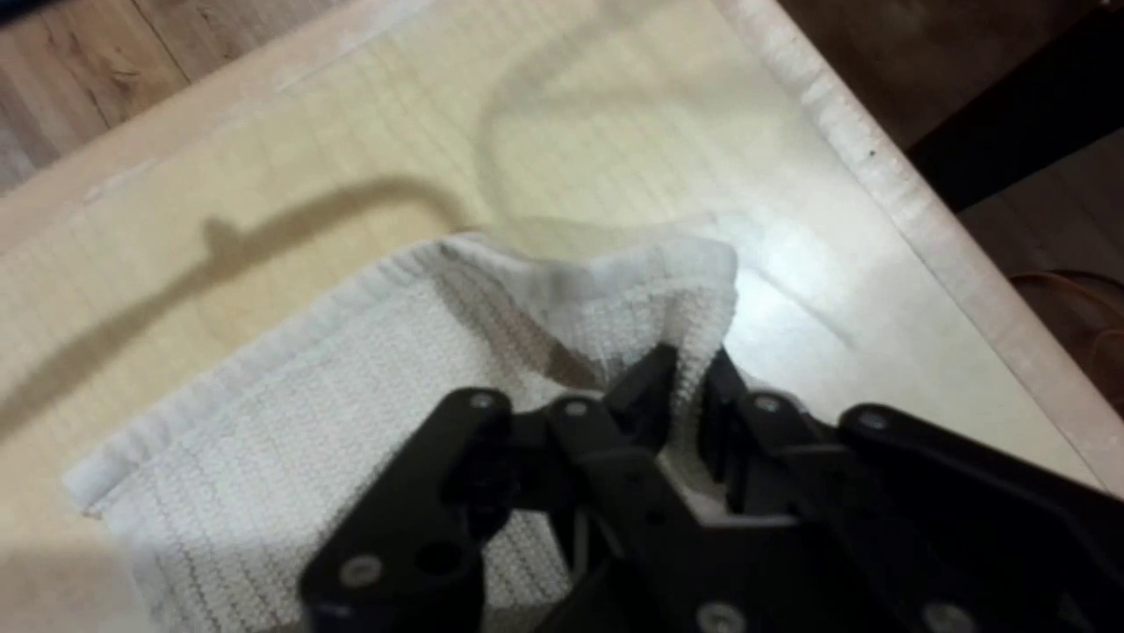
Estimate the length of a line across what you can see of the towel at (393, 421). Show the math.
Physical size: about 16.5 cm
Edge pixels: (108, 526), (735, 296)
Apparent size = sqrt((735 - 108)^2 + (526 - 296)^2) = 668 px
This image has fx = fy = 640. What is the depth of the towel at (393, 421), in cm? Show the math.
Depth = focal length * physical size / apparent size = 640 * 16.5 / 668 = 15.8 cm
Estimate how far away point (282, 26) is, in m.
1.048
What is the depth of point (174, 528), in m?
0.160
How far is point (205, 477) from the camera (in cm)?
16.3
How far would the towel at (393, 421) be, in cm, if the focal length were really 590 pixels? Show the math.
Depth = focal length * physical size / apparent size = 590 * 16.5 / 668 = 14.6 cm
